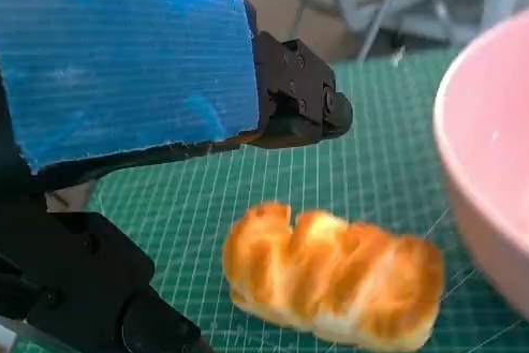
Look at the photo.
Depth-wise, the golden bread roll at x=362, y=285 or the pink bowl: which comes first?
golden bread roll
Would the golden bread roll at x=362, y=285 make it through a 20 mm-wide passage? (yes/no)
no
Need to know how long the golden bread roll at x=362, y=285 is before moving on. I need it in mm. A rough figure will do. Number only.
107
